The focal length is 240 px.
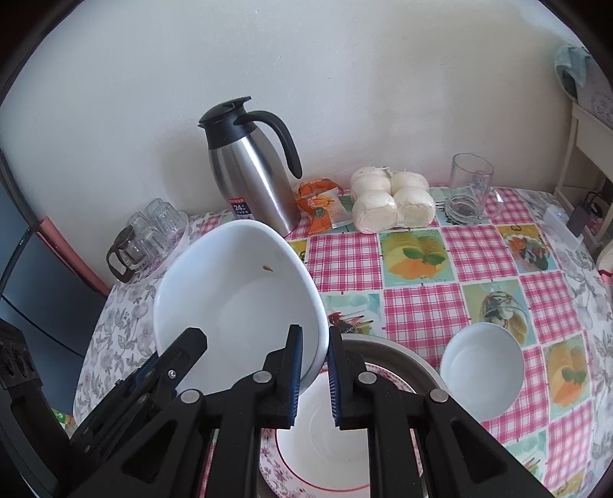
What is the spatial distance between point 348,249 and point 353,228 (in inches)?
2.22

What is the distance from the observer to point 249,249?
0.151 metres

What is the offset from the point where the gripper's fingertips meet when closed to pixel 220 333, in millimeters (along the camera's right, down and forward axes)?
(-69, 11, 33)

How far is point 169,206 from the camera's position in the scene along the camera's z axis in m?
0.532

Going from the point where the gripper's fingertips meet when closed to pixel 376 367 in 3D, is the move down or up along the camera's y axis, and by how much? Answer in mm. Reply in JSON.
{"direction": "down", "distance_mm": 64}

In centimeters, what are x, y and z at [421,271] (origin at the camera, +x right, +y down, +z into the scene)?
(17.3, 0.2, 34.1)

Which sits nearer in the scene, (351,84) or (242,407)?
(242,407)

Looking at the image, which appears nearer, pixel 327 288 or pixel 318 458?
pixel 318 458

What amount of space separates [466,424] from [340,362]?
54 millimetres

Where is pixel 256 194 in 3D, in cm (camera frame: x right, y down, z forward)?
(-9.4, -13.1, 38.3)

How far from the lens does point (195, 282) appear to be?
6.08 inches

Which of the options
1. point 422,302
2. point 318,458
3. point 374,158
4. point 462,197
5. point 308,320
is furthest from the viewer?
point 374,158

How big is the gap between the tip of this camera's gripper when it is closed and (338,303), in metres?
0.222

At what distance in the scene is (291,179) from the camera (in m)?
0.519

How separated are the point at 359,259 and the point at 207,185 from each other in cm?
45.0

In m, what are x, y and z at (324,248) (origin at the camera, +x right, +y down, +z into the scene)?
(0.024, -0.038, 0.418)

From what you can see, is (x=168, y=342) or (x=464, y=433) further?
(x=168, y=342)

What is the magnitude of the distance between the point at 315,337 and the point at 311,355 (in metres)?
0.010

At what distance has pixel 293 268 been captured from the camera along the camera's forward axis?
0.407ft

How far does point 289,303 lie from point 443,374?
0.189m

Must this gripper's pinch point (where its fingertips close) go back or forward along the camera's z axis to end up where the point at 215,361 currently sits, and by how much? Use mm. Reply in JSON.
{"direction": "forward", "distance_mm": 20}

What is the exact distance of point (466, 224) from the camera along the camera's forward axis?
373mm

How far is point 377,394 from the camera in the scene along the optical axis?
67mm

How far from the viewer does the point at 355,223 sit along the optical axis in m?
0.397

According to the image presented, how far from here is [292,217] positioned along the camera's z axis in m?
0.461

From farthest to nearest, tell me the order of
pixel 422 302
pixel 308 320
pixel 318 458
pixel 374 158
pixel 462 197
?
pixel 374 158 > pixel 462 197 > pixel 422 302 > pixel 318 458 > pixel 308 320

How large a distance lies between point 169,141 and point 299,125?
1.100 ft
